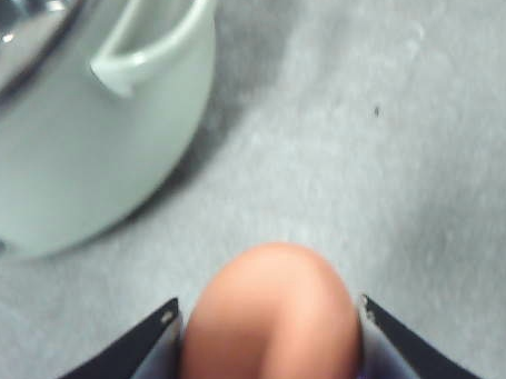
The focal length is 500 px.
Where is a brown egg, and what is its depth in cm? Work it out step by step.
Position in the image: (271, 349)
Edge pixels: (181, 359), (358, 359)
Apparent size = 358 - 181 = 177 px
True size ~ 3.9 cm
Distance from the camera = focal length * true size / apparent size = 500 * 3.9 / 177 = 11.0 cm
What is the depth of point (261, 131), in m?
0.311
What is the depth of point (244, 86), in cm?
32.2
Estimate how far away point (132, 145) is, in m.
0.245
